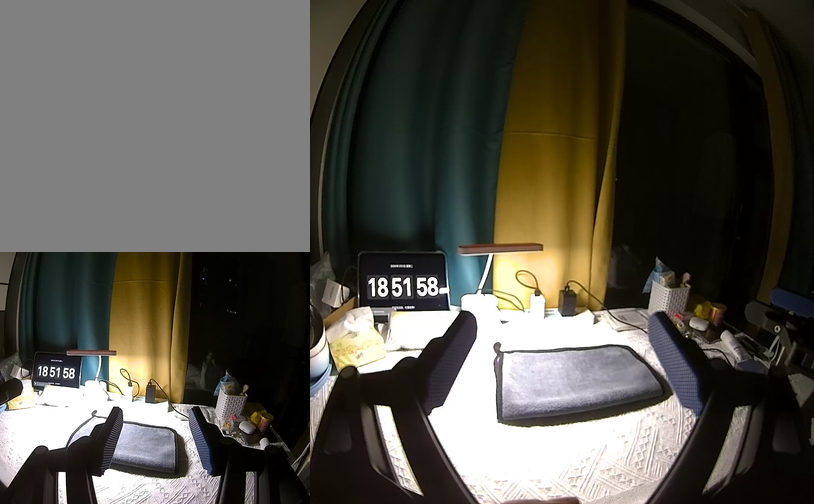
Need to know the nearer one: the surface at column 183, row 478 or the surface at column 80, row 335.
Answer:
surface at column 183, row 478
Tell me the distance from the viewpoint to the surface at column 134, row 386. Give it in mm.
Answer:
688
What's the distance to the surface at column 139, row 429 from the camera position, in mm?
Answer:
494
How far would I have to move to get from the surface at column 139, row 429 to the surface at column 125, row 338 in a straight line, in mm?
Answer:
352
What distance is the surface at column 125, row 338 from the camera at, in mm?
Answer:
612
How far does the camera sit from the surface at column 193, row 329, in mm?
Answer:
600
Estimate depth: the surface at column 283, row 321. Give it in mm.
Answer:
569
